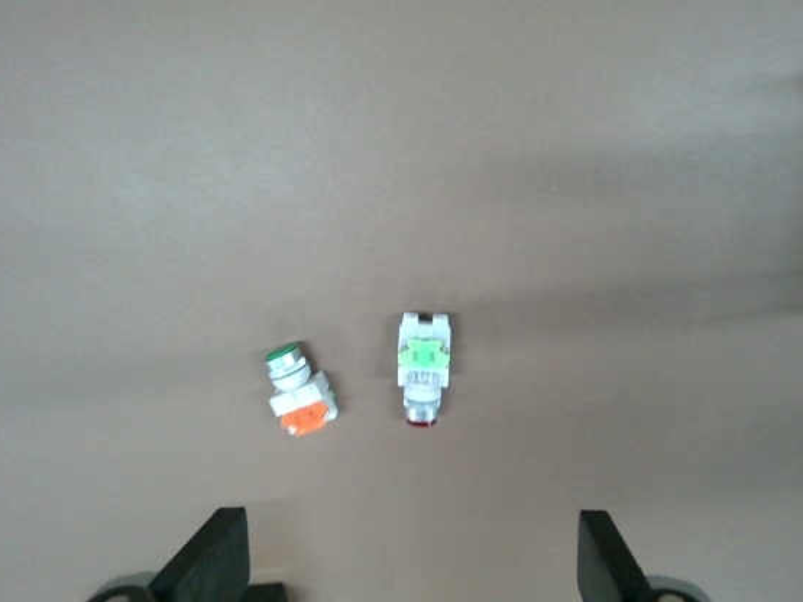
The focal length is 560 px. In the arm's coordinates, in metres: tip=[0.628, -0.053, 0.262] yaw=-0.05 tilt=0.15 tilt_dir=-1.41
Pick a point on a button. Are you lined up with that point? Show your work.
Button: at (424, 362)
Spot straight below the gripper: (423, 340)
Error right in the picture ≈ 0.001 m
Error up in the picture ≈ -0.016 m
Picture right, in the arm's axes = (cos(yaw), sin(yaw)) = (cos(-0.05), sin(-0.05)) = (0.999, -0.050)
Picture up, in the arm's axes = (-sin(yaw), cos(yaw)) = (0.050, 0.999)
Move = error right * picture right + error up * picture up = 0.001 * (0.999, -0.050) + (-0.016) * (0.050, 0.999) = (0.000, -0.016) m
New position = tip + move = (0.628, -0.053) + (0.000, -0.016) = (0.628, -0.069) m
Distance to move = sqrt(0.000^2 + (-0.016)^2) = 0.016 m
Lined up (within 0.02 m)? 0.016 < 0.02, so yes
